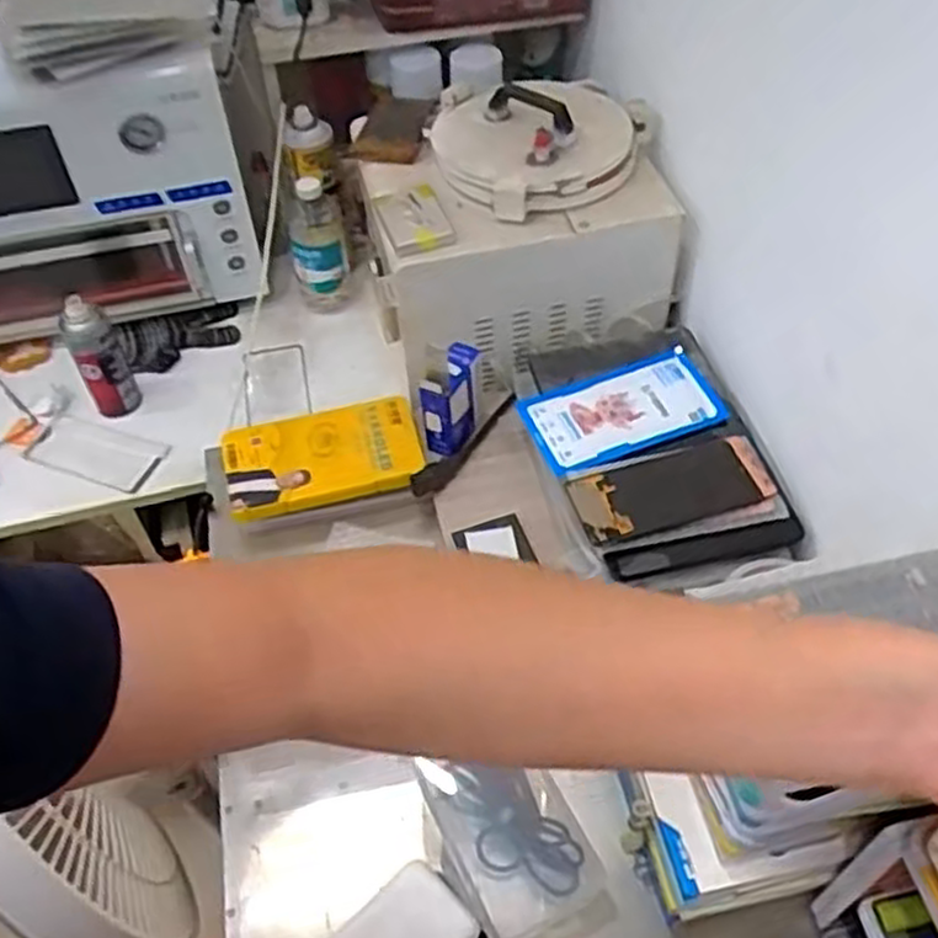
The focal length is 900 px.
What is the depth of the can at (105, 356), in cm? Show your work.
Opposite edges: (70, 294), (127, 415)
Actual size ≈ 15.0 cm
Size in the image = √((127 − 70)² + (415 − 294)²) = 134 px
Depth = focal length × actual size / size in the image = 900 × 15.0 / 134 = 100.7 cm
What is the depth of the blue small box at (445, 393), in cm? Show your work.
Opposite edges: (451, 344), (445, 457)
Actual size ≈ 11.3 cm
Size in the image = √((451 − 445)² + (457 − 344)²) = 113 px
Depth = focal length × actual size / size in the image = 900 × 11.3 / 113 = 90.0 cm
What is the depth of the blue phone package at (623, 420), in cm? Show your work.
Opposite edges: (534, 443), (708, 382)
Actual size ≈ 17.6 cm
Size in the image = √((708 − 534)² + (443 − 382)²) = 184 px
Depth = focal length × actual size / size in the image = 900 × 17.6 / 184 = 86.1 cm
